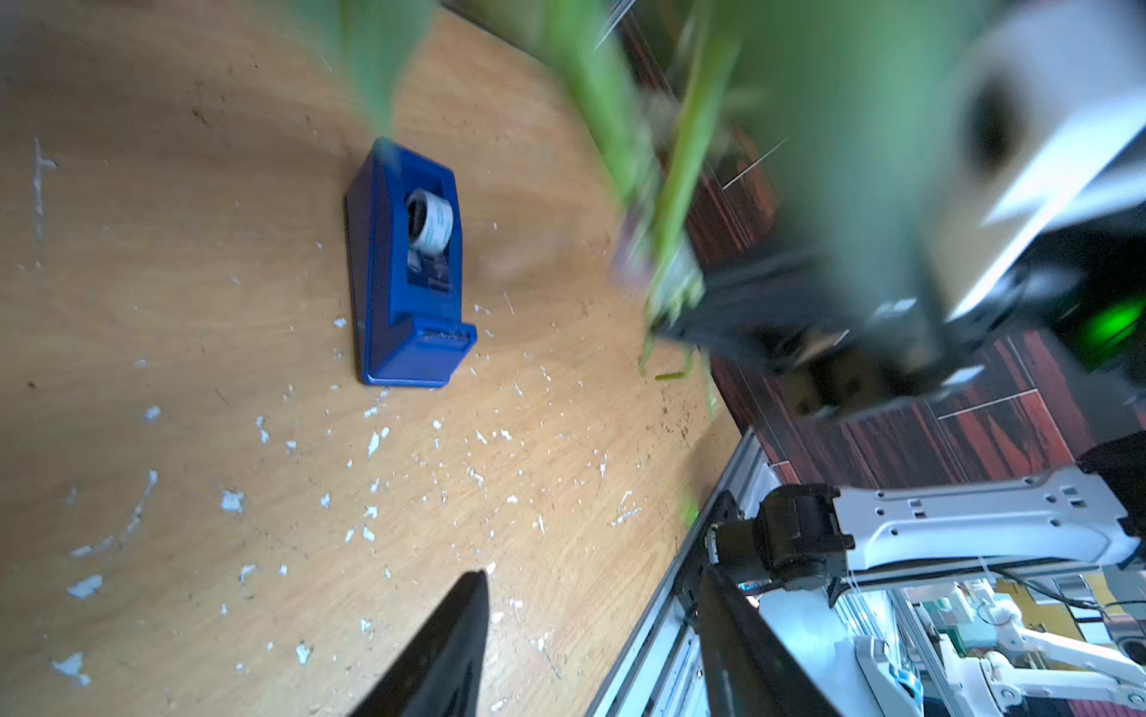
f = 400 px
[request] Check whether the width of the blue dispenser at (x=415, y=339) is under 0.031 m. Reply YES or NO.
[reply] NO
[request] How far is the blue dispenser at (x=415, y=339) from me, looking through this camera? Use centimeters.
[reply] 24.3 cm
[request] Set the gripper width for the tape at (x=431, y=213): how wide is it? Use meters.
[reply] 0.029 m
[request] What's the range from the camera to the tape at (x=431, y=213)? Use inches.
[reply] 10.4 in
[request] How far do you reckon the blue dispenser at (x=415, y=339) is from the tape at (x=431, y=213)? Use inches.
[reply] 3.2 in
